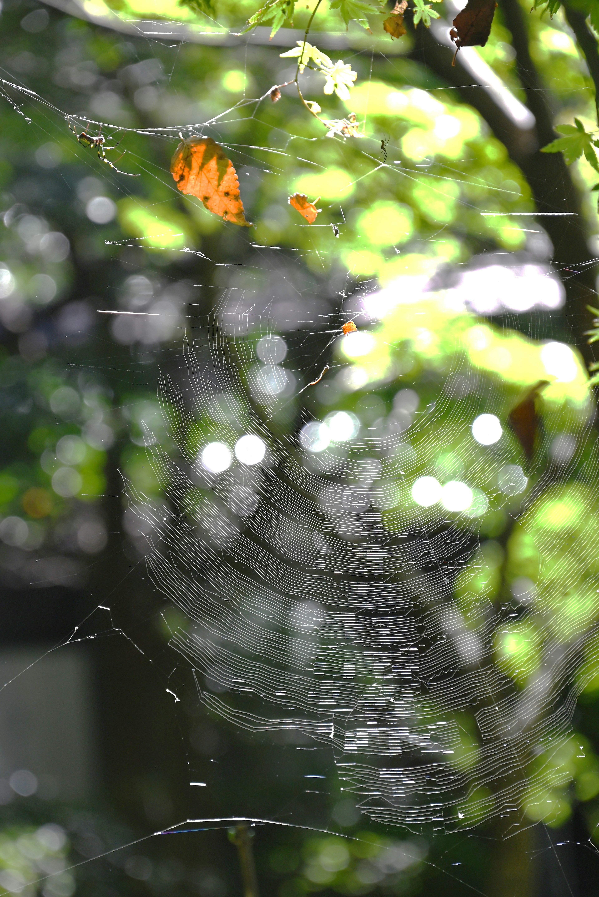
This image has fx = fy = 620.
Measured along its longest side, the small orange leaf fragment at x=209, y=178 is about 3.8 cm.
For the small orange leaf fragment at x=209, y=178, the width is 1.9 cm.
